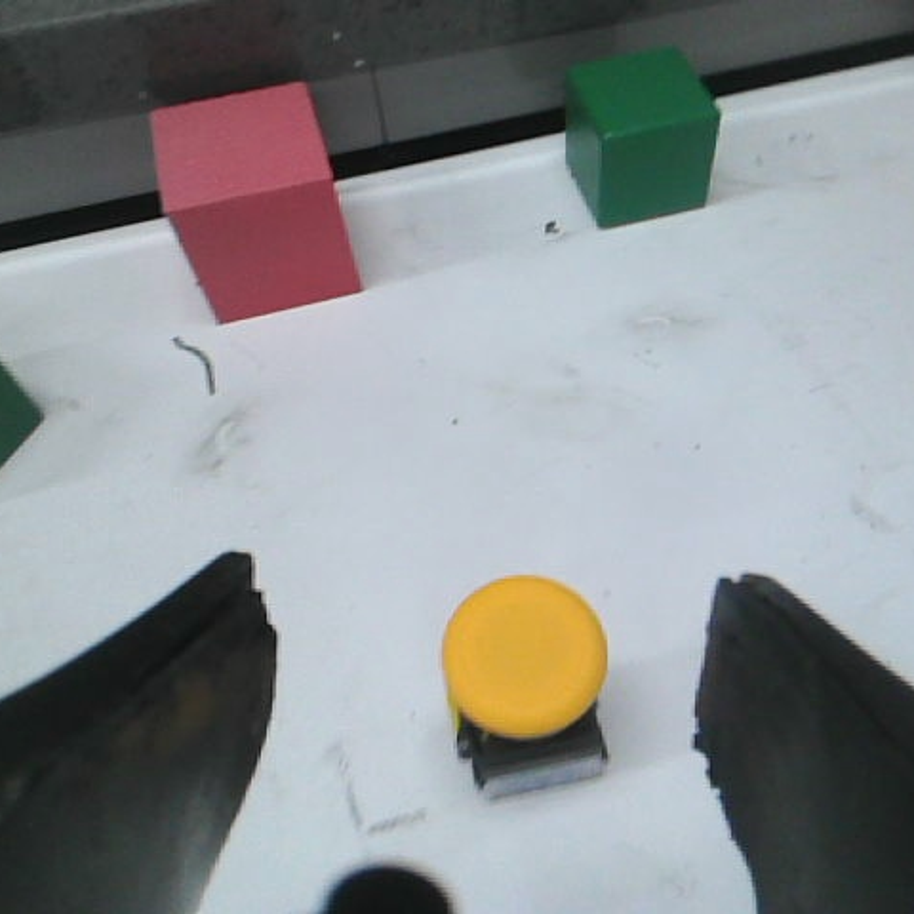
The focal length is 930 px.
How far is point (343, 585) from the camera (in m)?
0.304
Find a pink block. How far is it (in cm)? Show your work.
Pixel: (244, 170)
Edge pixels: (224, 98), (278, 309)
Span in the image = √((278 - 224)² + (309 - 98)²) = 218 px
Physical span ≈ 8.1 cm
Depth = focal length × physical span / span in the image = 930 × 8.1 / 218 = 34.6 cm
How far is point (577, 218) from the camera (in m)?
0.401
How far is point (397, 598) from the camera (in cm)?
30.0
